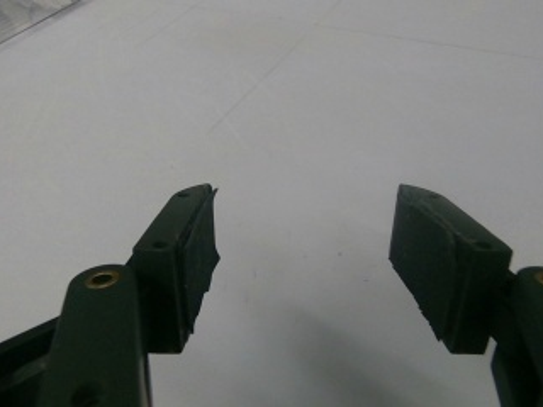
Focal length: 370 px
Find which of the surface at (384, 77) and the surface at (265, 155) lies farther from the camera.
The surface at (384, 77).
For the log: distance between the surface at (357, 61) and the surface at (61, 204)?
192 mm.
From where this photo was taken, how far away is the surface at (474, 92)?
206 mm.
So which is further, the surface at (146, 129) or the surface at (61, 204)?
The surface at (146, 129).
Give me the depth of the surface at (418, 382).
117 mm.
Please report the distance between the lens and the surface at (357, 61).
237 mm.
